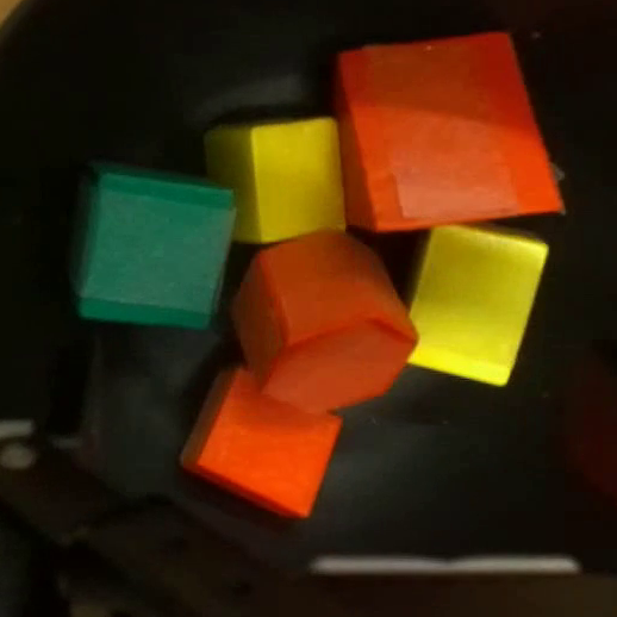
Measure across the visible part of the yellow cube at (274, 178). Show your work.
True size ≈ 2.7 cm
Edge pixels: (270, 123), (279, 239)
Apparent size = sqrt((279 - 270)^2 + (239 - 123)^2) = 116 px
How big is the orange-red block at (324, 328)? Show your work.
True size ≈ 4.2 cm
Edge pixels: (295, 240), (350, 404)
Apparent size = sqrt((350 - 295)^2 + (404 - 240)^2) = 173 px
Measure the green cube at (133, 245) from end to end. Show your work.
True size ≈ 3.4 cm
Edge pixels: (76, 238), (226, 258)
Apparent size = sqrt((226 - 76)^2 + (258 - 238)^2) = 151 px
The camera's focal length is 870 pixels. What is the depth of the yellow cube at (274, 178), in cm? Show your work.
Depth = focal length * true size / apparent size = 870 * 2.7 / 116 = 20.2 cm
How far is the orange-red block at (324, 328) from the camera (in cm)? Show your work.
Depth = focal length * true size / apparent size = 870 * 4.2 / 173 = 21.1 cm
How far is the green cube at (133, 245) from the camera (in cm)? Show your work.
Depth = focal length * true size / apparent size = 870 * 3.4 / 151 = 19.6 cm
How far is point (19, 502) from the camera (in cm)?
10.5
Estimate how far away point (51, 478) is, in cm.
10.9
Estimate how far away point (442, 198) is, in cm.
18.5
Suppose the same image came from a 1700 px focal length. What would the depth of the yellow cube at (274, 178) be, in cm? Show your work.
Depth = focal length * true size / apparent size = 1700 * 2.7 / 116 = 39.6 cm
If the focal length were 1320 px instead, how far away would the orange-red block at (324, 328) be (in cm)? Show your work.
Depth = focal length * true size / apparent size = 1320 * 4.2 / 173 = 32.0 cm
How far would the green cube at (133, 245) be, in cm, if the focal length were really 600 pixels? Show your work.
Depth = focal length * true size / apparent size = 600 * 3.4 / 151 = 13.5 cm
